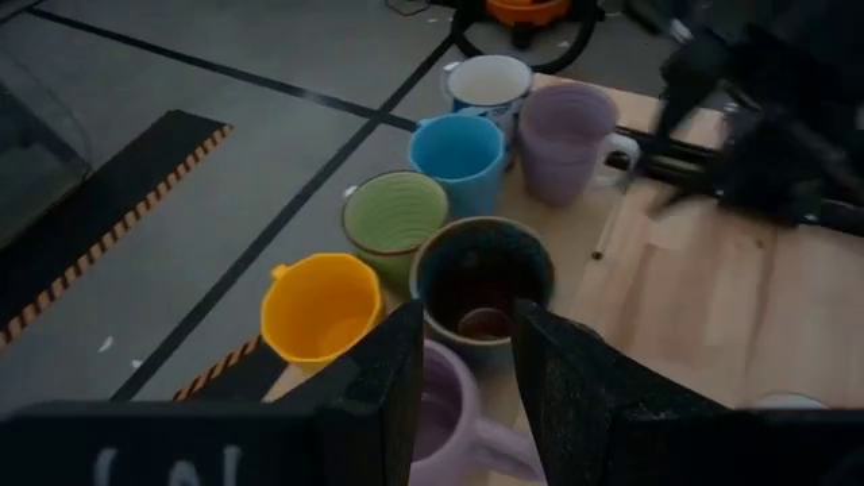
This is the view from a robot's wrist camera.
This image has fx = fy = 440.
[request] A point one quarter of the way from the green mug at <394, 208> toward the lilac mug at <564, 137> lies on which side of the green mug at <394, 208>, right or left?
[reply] Right
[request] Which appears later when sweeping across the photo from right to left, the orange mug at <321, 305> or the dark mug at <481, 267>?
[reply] The orange mug
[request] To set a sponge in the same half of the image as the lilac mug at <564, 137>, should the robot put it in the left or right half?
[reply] Right
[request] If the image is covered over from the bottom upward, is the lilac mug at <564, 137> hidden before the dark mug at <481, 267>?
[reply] No
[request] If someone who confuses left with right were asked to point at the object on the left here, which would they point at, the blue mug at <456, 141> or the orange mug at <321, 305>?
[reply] The blue mug
